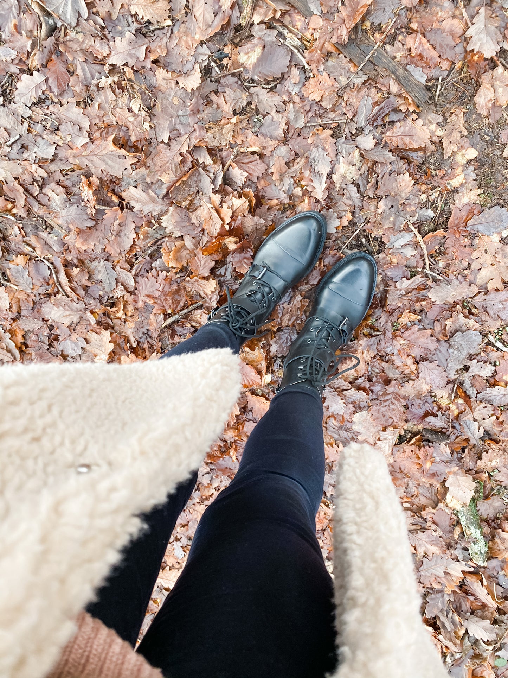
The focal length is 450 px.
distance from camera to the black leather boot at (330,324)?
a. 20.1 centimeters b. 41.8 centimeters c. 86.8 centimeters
c
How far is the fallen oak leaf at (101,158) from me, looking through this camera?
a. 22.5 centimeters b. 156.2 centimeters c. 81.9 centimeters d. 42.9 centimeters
c
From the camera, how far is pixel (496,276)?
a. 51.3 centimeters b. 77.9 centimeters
b
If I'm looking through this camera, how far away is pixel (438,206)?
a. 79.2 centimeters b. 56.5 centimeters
a
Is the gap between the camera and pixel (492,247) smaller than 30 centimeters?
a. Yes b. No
b
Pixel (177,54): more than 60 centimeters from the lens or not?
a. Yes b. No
a
